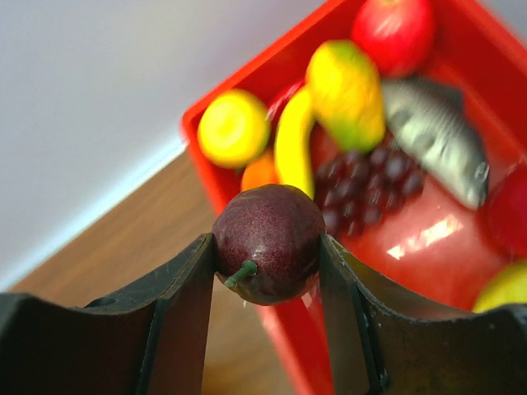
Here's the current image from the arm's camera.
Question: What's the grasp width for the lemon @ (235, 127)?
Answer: 73 millimetres.

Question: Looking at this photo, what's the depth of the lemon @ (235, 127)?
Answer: 321 millimetres.

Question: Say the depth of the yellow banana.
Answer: 337 millimetres.

